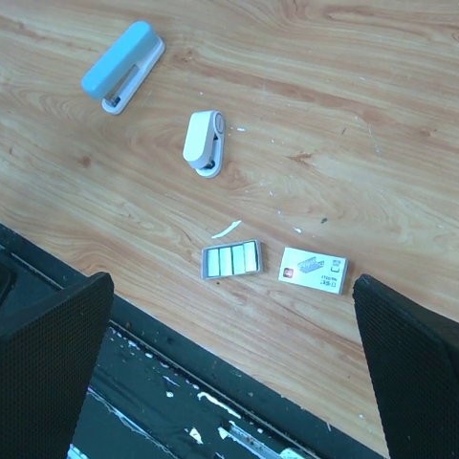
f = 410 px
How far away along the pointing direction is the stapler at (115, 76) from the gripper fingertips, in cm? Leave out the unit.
33.8
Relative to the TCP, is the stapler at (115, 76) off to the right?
No
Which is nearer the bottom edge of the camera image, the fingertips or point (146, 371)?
Point (146, 371)
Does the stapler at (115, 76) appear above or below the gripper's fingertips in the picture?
Above
